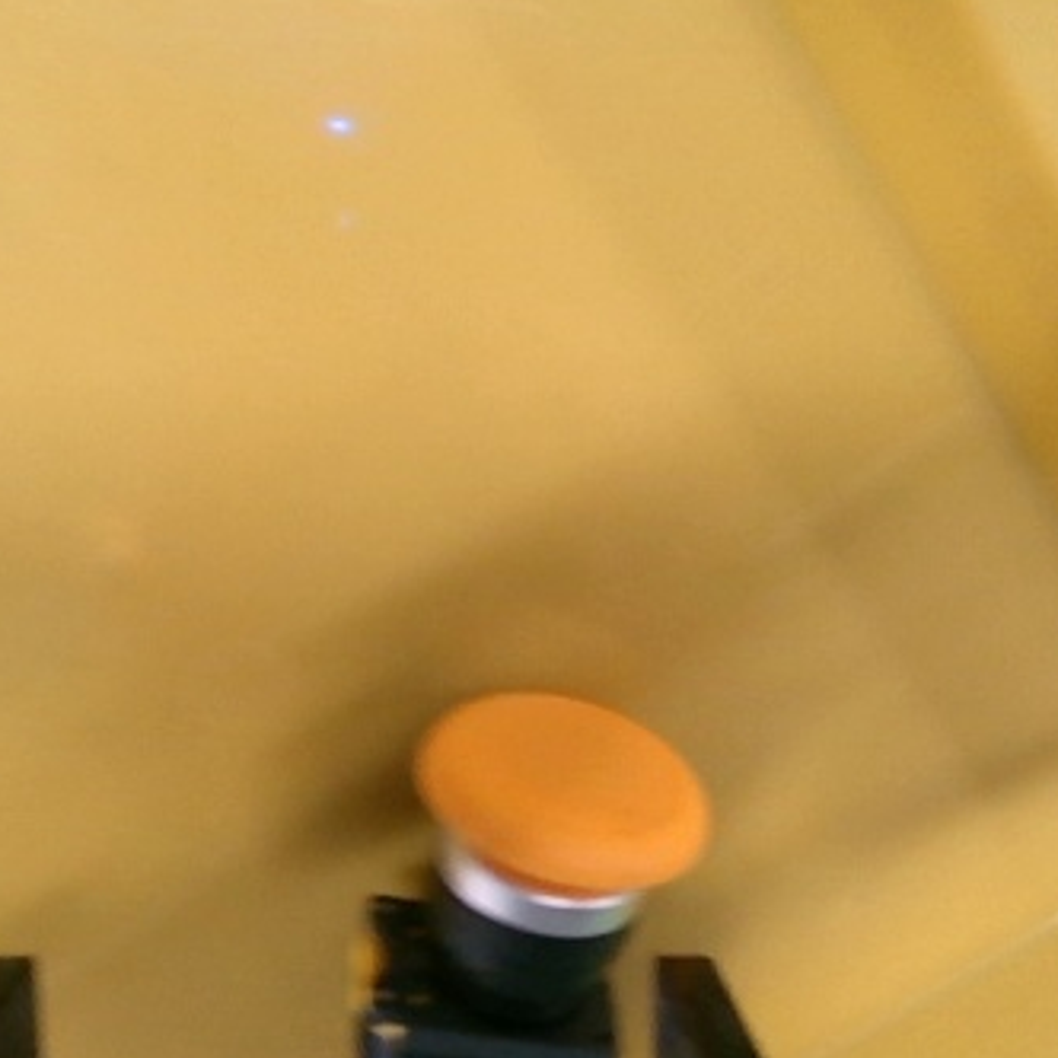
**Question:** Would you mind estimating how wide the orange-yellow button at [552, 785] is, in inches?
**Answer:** roughly 1.6 inches

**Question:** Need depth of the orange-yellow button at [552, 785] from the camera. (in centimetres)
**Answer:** Close to 16.3 centimetres.

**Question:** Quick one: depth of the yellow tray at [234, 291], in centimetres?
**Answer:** Roughly 16.0 centimetres from the viewpoint.

